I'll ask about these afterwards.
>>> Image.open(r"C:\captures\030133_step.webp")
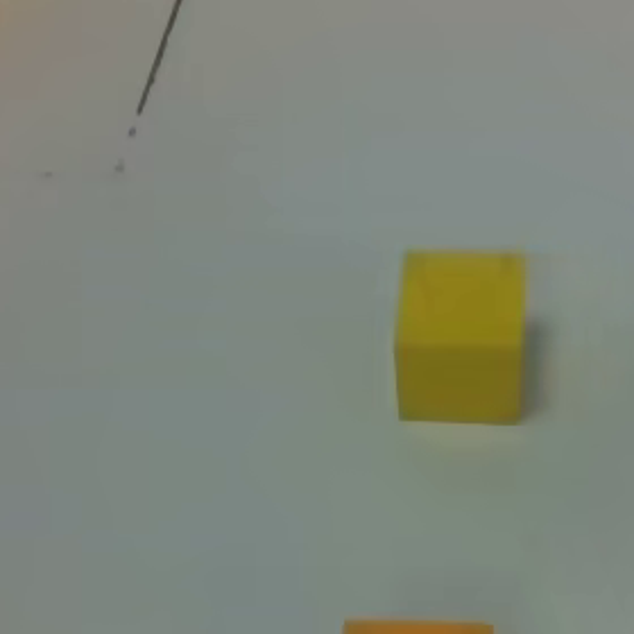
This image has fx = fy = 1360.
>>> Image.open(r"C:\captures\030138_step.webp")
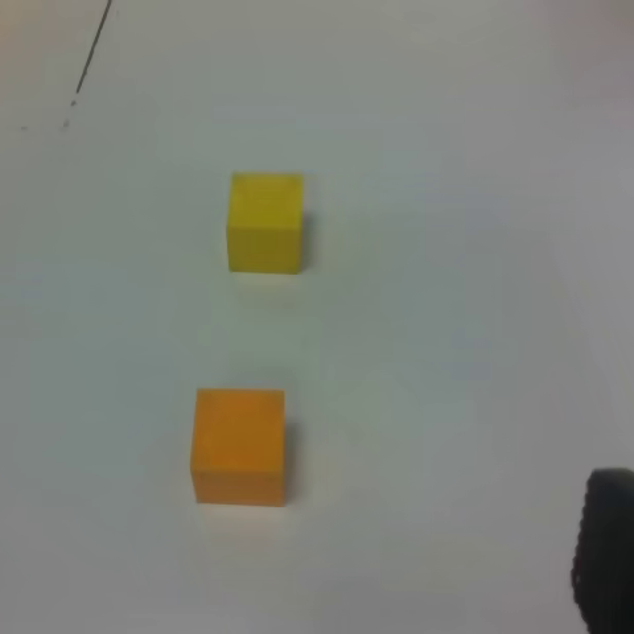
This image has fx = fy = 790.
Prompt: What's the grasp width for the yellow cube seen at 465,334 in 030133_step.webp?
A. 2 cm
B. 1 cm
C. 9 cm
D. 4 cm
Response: D.

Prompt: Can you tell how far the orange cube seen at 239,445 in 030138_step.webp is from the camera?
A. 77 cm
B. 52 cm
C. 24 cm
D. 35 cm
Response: D.

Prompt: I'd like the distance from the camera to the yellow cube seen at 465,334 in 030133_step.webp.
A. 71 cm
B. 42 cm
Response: B.

